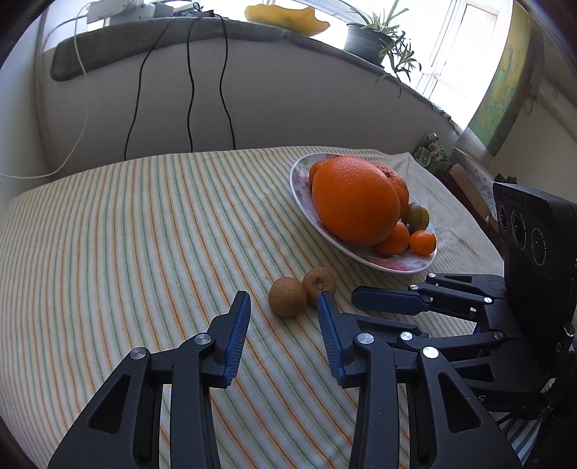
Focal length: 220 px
Input: Depth reading at pixel [420, 83]? [centimetres] Tell me briefly.
Output: About 136.5 centimetres from the camera.
Input: Depth reading at the bench located at [144, 223]? [centimetres] Tell me briefly.
Output: About 16.2 centimetres from the camera.
Input: Depth reading at pixel [441, 171]? [centimetres] Tell me briefly.
Output: About 76.6 centimetres from the camera.
Input: Depth reading at pixel [438, 85]? [centimetres] Tell me briefly.
Output: About 132.3 centimetres from the camera.
Input: Depth reading at pixel [430, 229]? [centimetres] Tell me briefly.
Output: About 21.9 centimetres from the camera.
Input: Depth reading at pixel [395, 218]? [centimetres] Tell me briefly.
Output: About 15.8 centimetres from the camera.
Input: Tell me the distance from the camera to pixel [232, 82]. [centimetres] Tell me briefly.
Output: The camera is 32.4 centimetres from pixel [232, 82].
